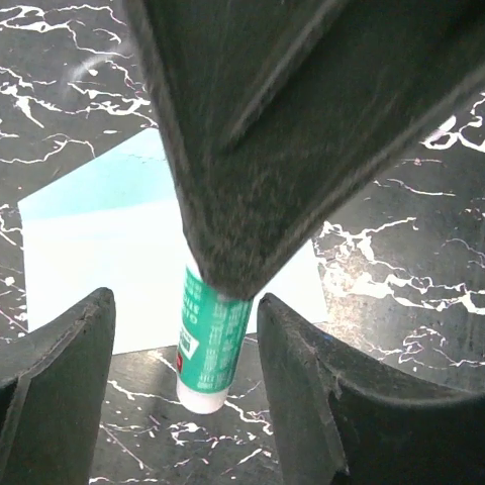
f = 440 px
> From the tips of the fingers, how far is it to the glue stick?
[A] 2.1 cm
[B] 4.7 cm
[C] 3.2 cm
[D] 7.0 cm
B
